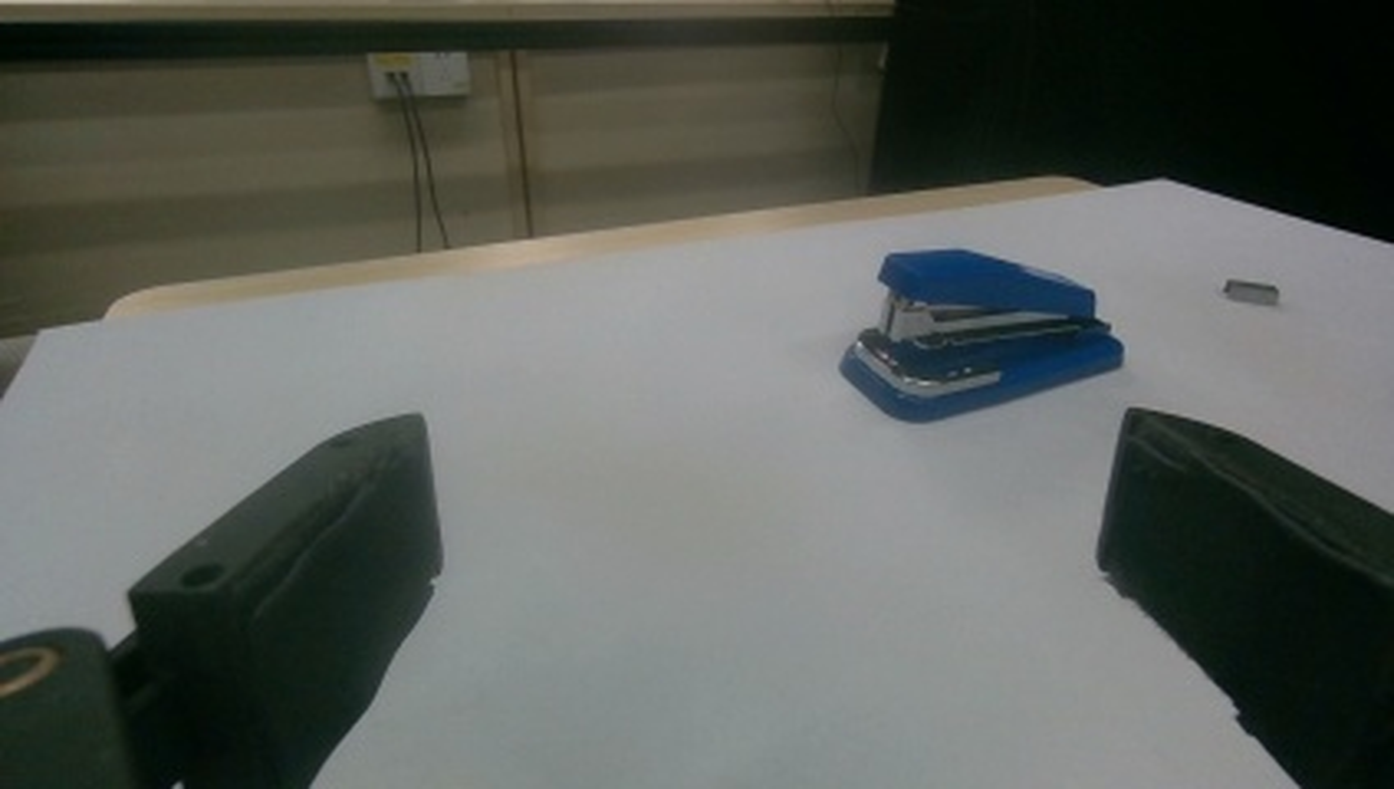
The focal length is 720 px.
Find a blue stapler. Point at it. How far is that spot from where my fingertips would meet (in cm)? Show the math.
Where the fingertips would meet: at (758, 442), depth ≈ 11.4 cm
Blue stapler: at (991, 333), depth ≈ 31.1 cm
Ahead = object depth − fingertip depth = 31.1 − 11.4 = 19.7 cm
Right of the fingertips ≈ 11.9 cm
Down from the fingertips ≈ -3.4 cm
Total distance = √(ahead² + right² + down²) = √(19.7² + 11.9² + (-3.4)²) = 23.3 cm
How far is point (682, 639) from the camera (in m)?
0.201
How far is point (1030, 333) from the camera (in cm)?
32.0
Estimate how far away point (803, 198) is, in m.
1.846
